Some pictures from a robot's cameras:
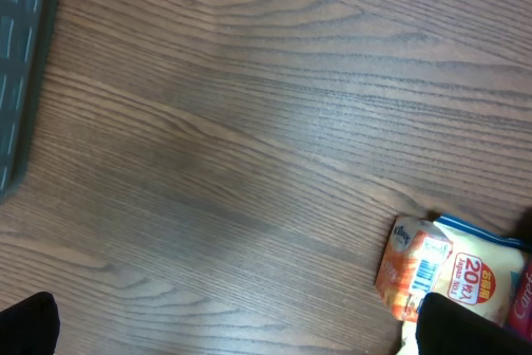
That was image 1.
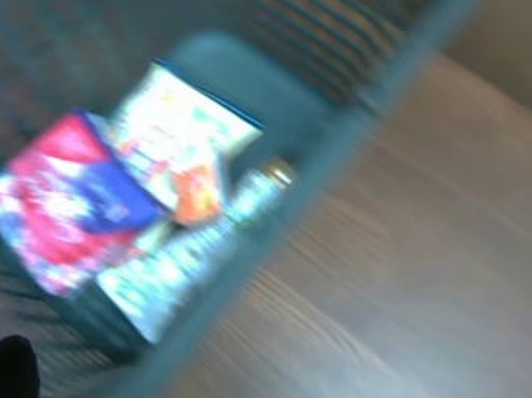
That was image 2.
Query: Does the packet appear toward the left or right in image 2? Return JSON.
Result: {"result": "left"}
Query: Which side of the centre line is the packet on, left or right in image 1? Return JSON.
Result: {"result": "right"}
